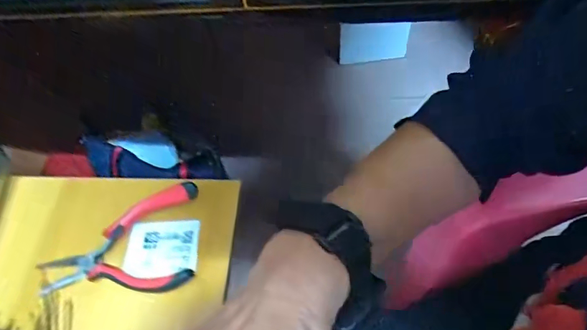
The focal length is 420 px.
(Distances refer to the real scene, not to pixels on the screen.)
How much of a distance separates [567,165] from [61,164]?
95.8 centimetres

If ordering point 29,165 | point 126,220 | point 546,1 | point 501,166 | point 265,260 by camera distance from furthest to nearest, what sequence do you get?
1. point 29,165
2. point 126,220
3. point 501,166
4. point 546,1
5. point 265,260

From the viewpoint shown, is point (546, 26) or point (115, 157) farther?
point (115, 157)

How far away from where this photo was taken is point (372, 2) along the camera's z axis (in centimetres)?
29.0

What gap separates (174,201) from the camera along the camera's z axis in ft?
1.21

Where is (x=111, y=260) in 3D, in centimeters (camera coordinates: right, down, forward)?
(-15.2, 8.0, 35.5)

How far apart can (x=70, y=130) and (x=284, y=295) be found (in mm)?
800

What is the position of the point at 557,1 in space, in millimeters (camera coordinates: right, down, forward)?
(172, -107, 277)

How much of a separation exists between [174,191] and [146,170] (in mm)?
394

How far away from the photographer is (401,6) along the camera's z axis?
0.29 m

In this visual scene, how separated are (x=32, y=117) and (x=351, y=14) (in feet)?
2.49

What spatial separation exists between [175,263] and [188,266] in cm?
1.2

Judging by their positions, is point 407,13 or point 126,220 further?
point 126,220

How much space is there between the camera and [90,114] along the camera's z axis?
2.669 ft

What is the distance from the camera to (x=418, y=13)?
29.7 cm

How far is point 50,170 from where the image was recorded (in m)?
0.94

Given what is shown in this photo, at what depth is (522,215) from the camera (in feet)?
1.12

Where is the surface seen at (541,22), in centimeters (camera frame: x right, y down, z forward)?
(16.8, -9.7, 28.8)

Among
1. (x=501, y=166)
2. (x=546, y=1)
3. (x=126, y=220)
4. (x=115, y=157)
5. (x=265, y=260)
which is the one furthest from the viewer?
(x=115, y=157)

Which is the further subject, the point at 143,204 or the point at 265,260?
the point at 143,204

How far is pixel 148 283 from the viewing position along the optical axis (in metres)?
0.33

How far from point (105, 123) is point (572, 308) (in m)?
0.80

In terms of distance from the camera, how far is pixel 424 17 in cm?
30.2
